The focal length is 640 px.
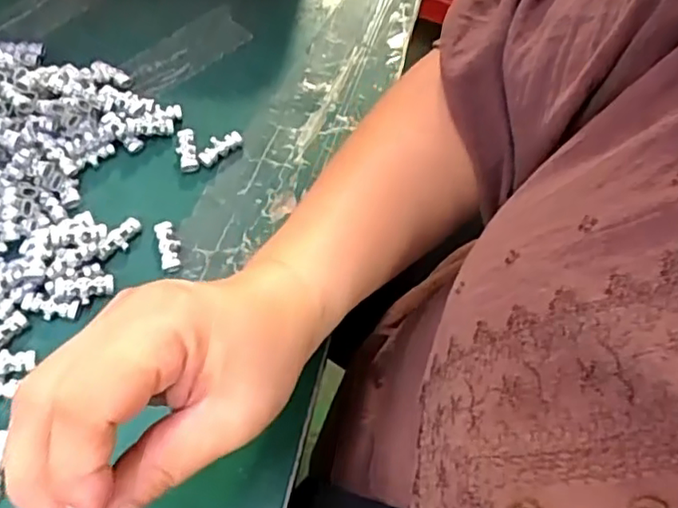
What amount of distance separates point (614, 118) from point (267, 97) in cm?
25.5

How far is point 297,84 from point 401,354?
0.197 meters

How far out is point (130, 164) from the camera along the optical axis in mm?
401

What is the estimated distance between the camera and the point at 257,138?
1.356 ft

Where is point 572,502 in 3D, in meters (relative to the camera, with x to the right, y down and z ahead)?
(0.071, 0.075, 0.202)

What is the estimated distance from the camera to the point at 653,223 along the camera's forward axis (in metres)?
0.204

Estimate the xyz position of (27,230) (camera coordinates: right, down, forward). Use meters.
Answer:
(-0.178, -0.014, 0.362)

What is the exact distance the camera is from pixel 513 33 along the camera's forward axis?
30.0 cm

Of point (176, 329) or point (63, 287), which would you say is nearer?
point (176, 329)

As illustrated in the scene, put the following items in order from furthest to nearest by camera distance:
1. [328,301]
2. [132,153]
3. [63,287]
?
[132,153] > [63,287] > [328,301]

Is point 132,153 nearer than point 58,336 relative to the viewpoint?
No

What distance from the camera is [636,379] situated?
194mm

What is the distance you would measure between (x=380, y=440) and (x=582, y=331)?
0.201m

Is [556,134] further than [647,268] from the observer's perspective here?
Yes

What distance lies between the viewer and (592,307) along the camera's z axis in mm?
210

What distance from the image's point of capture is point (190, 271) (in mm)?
369

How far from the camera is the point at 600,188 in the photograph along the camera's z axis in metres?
0.225

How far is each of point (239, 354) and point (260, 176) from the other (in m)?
0.188

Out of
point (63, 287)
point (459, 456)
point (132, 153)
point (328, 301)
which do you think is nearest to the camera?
point (459, 456)

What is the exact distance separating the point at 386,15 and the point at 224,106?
15.4cm

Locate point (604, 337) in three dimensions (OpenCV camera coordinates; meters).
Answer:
(0.083, 0.026, 0.204)

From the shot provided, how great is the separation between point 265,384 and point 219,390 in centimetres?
1.8

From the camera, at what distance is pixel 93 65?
422 millimetres
